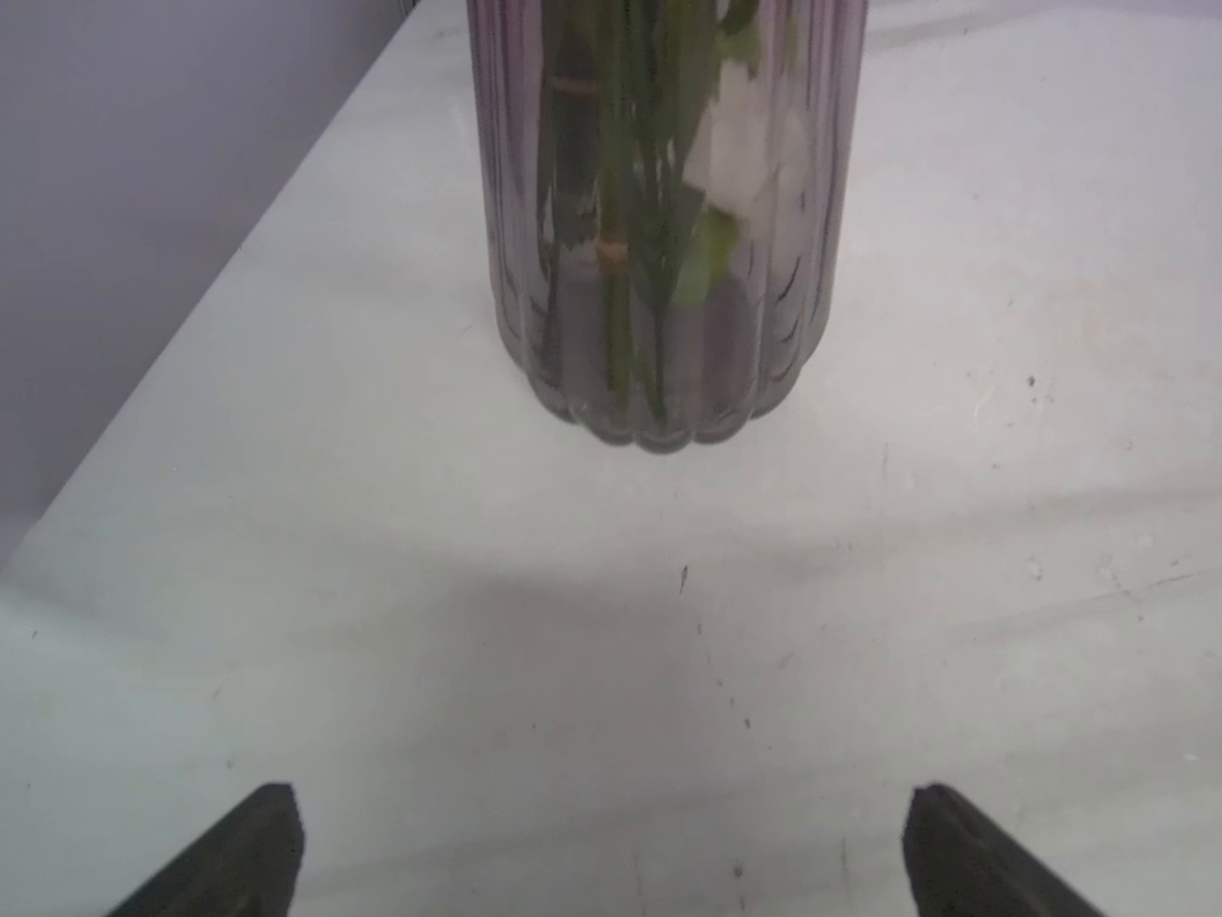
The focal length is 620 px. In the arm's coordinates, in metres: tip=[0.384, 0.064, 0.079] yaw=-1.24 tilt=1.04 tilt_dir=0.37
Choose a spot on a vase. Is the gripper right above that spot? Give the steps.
Vase: at (659, 215)
Spot straight below the gripper: (628, 846)
Gap right in the image ≈ 0.012 m
Gap up in the image ≈ 0.102 m
Image right, in the arm's axes = (cos(yaw), sin(yaw)) = (cos(-1.24), sin(-1.24)) = (0.325, -0.946)
Image up, in the arm's axes = (-sin(yaw), cos(yaw)) = (0.946, 0.325)
Move = gap right · image right + gap up · image up = 0.012 · (0.325, -0.946) + 0.102 · (0.946, 0.325) = (0.100, 0.022) m
New position = tip + move = (0.384, 0.064) + (0.100, 0.022) = (0.484, 0.086) m
Distance to move = √(0.100² + 0.022²) = 0.102 m
Lined up (within 0.02 m)? 0.102 ≥ 0.02, so no
